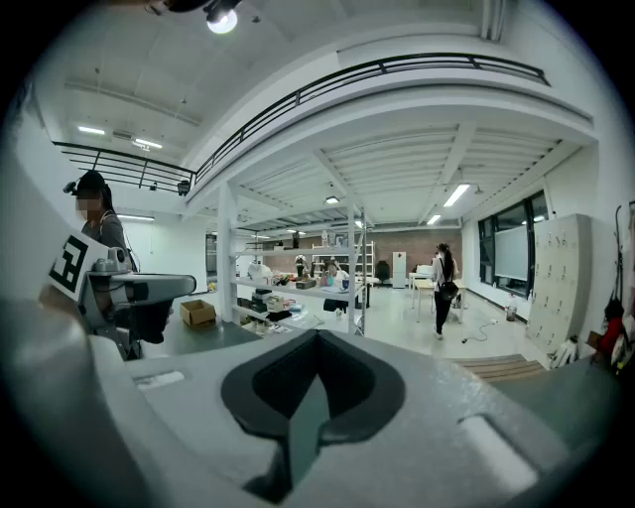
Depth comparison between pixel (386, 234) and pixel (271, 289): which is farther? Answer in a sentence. The more distant is pixel (386, 234).
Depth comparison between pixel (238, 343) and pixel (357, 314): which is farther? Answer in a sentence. The more distant is pixel (357, 314).
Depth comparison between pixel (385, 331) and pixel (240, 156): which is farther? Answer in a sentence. The more distant is pixel (385, 331).
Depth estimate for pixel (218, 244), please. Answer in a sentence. I'd say 2.14 meters.
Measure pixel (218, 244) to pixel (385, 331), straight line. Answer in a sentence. It's about 3.19 meters.
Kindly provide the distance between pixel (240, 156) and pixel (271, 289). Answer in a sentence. My estimate is 2.05 meters.
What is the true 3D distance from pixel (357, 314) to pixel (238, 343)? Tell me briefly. Estimated: 2.62 meters.
